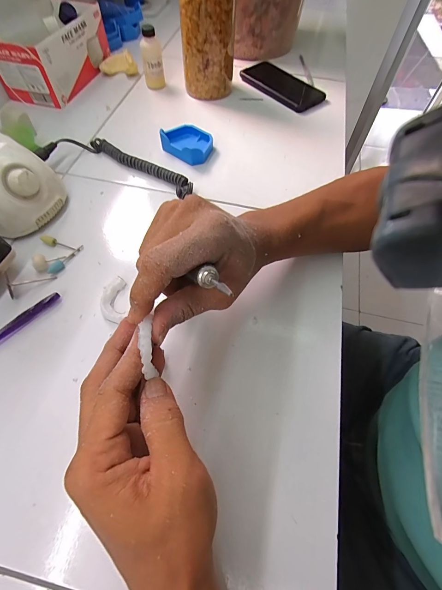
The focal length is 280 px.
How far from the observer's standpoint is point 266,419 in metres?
0.258

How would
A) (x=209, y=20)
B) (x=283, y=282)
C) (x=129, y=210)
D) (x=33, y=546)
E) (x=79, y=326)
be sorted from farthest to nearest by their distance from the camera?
1. (x=209, y=20)
2. (x=129, y=210)
3. (x=283, y=282)
4. (x=79, y=326)
5. (x=33, y=546)

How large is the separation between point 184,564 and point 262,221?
248 millimetres

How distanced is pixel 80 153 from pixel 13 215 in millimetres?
166

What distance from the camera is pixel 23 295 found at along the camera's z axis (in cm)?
31.5

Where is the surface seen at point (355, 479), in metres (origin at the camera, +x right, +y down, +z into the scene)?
(0.214, 0.292, 0.451)

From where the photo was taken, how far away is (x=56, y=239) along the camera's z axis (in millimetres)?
348

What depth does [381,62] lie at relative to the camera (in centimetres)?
120.2

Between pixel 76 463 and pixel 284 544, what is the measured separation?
17.2cm

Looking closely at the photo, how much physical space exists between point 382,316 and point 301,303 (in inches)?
42.56

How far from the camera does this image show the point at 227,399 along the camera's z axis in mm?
266

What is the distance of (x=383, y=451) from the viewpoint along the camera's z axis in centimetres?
36.7

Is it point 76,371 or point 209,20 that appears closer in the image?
point 76,371

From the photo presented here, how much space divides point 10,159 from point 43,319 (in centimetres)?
18.6

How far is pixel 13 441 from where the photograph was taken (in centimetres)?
24.7

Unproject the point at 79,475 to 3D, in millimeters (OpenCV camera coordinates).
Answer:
(-77, 97, 154)

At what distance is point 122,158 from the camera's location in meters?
0.418

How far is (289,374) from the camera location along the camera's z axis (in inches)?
10.98

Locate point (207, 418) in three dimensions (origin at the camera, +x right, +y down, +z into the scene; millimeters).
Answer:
(-12, 112, 257)

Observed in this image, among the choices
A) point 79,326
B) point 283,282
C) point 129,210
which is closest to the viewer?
point 79,326

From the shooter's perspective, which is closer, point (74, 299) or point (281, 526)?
point (281, 526)

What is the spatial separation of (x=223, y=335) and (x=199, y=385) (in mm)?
55

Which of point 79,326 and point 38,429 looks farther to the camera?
point 79,326
